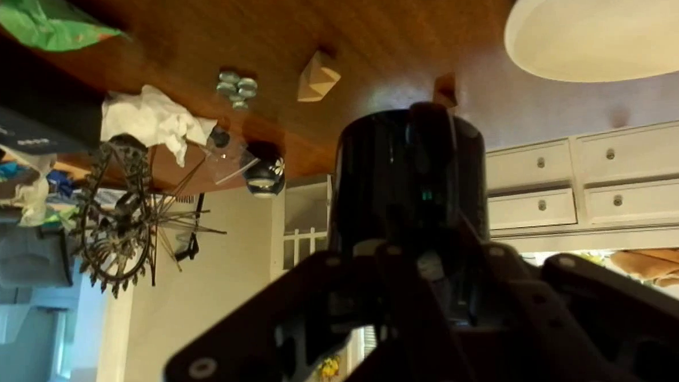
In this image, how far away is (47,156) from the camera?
1.661ft

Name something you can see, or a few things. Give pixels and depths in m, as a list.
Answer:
- mug (369, 180): 0.160 m

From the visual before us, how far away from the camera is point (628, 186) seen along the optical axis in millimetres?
1621

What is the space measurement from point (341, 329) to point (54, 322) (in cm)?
512.1

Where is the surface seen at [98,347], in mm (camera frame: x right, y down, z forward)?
(-1167, 760, 2046)

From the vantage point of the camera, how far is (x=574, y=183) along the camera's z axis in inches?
68.67

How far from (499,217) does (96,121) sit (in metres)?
1.779

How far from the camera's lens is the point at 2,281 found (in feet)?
11.191

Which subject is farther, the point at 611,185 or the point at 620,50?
the point at 611,185

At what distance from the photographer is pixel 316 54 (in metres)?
0.388

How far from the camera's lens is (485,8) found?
12.82 inches

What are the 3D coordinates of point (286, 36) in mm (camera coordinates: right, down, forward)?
(-46, -135, 364)

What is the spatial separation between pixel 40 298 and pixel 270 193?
4525mm

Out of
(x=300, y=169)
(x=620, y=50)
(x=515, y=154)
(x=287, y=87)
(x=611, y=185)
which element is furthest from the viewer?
(x=515, y=154)

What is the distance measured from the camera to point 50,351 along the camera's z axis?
4.132m

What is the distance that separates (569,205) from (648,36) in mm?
1586

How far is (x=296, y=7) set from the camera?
325mm

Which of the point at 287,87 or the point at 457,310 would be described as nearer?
the point at 457,310
